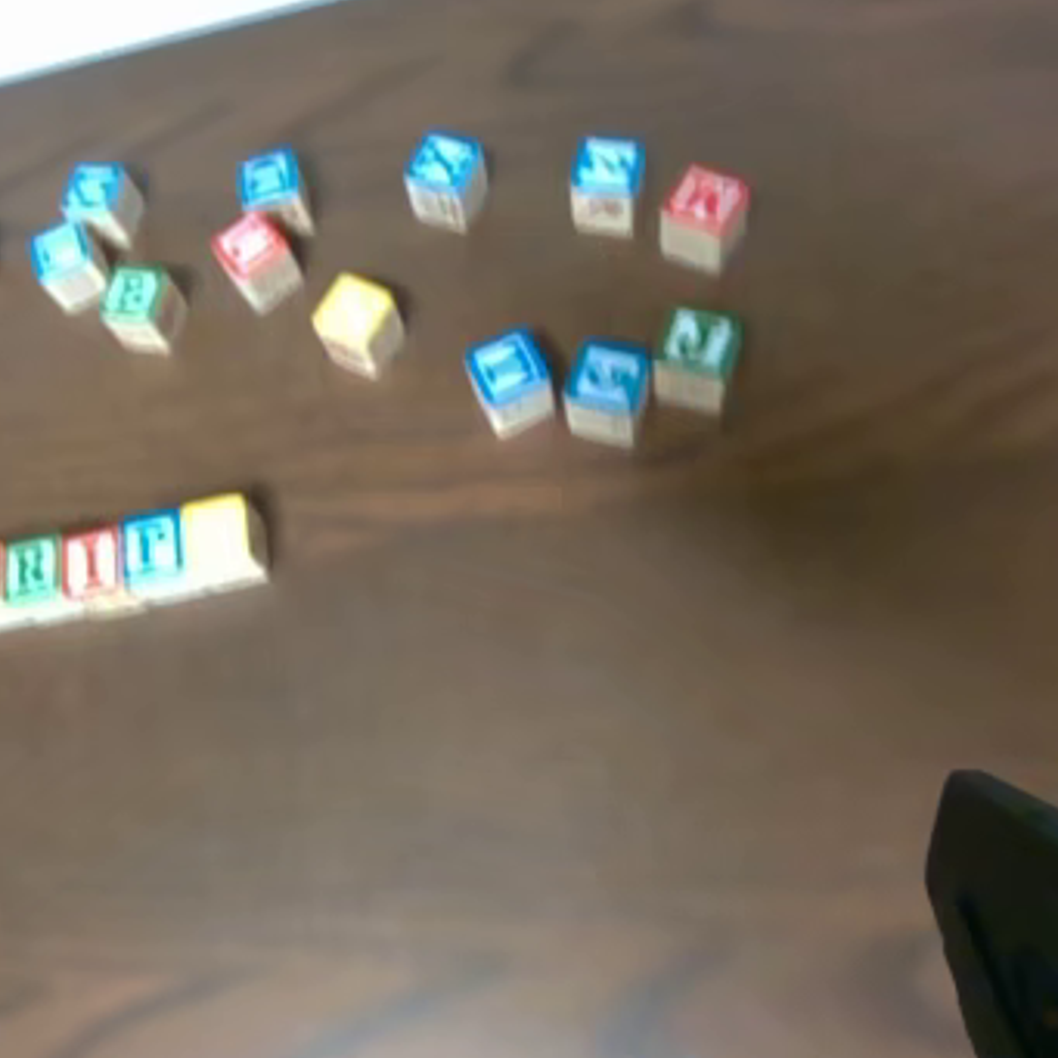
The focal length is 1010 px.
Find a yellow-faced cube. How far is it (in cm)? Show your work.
Position in the image: (358, 324)
Opposite edges: (324, 303), (399, 348)
Size in the image = √((399 - 324)² + (348 - 303)²) = 87 px
Physical size ≈ 4.2 cm
Depth = focal length · physical size / size in the image = 1010 · 4.2 / 87 = 48.8 cm
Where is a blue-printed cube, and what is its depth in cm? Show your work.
Position in the image: (448, 162)
Opposite edges: (437, 223), (457, 135)
Size in the image = √((457 - 437)² + (223 - 135)²) = 90 px
Physical size ≈ 4.3 cm
Depth = focal length · physical size / size in the image = 1010 · 4.3 / 90 = 48.3 cm
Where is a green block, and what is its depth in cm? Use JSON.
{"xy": [702, 336], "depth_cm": 43.1}
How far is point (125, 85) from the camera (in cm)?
61.1
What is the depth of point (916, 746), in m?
0.381
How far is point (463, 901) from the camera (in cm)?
39.8
